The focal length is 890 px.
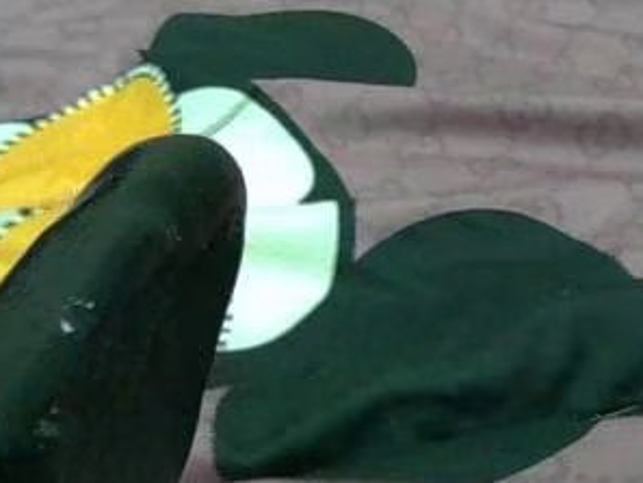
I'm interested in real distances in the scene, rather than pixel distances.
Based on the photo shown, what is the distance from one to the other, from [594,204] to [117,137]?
15.8 centimetres

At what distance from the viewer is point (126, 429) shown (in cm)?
7.4

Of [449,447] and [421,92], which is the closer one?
[449,447]

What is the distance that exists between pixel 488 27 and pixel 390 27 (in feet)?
0.126

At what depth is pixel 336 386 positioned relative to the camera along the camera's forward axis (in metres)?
0.206

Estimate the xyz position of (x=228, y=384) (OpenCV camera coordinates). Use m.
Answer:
(-0.020, 0.032, 0.216)

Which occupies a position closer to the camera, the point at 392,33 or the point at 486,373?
the point at 486,373

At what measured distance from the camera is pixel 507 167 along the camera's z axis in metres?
0.262

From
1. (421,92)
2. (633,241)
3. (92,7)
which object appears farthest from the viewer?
(92,7)

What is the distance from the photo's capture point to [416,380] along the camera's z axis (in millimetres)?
200

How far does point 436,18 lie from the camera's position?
1.135ft

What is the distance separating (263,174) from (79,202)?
189 mm

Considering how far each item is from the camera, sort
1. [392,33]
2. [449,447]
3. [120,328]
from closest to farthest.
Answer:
[120,328], [449,447], [392,33]

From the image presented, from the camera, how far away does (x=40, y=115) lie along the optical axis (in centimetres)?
32.1

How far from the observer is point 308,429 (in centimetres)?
19.5

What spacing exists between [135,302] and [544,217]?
18.3cm

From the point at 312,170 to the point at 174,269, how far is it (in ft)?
0.640

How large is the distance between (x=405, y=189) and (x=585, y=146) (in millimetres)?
58

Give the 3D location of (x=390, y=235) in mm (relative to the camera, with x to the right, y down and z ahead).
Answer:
(19, -2, 246)

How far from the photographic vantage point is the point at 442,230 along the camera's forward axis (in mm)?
244

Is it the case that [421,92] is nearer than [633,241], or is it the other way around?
[633,241]

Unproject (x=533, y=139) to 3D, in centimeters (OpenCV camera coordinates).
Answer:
(6.7, -3.2, 27.2)

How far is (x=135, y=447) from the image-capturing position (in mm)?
76
